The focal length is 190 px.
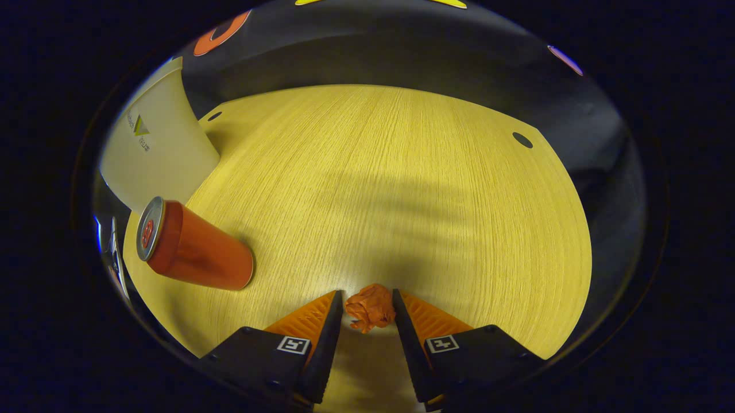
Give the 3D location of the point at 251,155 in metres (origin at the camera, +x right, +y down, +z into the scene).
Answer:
(-0.179, -0.100, 0.228)

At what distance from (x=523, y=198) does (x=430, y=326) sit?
230 mm

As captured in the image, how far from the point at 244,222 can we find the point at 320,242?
9.8 centimetres

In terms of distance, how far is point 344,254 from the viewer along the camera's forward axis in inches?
6.28

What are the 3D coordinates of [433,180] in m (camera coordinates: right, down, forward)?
(0.076, -0.041, 0.199)

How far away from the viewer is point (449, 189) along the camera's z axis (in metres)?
0.19

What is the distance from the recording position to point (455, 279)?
0.14m

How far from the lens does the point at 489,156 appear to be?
22.4 cm

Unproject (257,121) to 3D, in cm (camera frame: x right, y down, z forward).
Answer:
(-22.2, -20.7, 27.9)

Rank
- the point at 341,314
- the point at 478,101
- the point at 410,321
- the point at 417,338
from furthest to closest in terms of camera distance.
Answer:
the point at 478,101 > the point at 341,314 > the point at 410,321 > the point at 417,338

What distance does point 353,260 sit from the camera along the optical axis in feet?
0.52

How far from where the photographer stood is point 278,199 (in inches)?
7.42

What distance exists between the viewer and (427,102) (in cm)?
30.2

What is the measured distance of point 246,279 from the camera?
5.17 inches

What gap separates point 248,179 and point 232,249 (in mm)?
128

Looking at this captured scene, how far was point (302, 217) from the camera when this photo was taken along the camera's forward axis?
0.18m

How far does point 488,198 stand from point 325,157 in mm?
209

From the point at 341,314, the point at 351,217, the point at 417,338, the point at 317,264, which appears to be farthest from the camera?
the point at 351,217

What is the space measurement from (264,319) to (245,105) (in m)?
0.55

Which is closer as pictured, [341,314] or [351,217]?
[341,314]

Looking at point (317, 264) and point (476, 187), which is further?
point (476, 187)

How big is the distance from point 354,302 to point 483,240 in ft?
0.47

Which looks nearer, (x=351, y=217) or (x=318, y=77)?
(x=351, y=217)
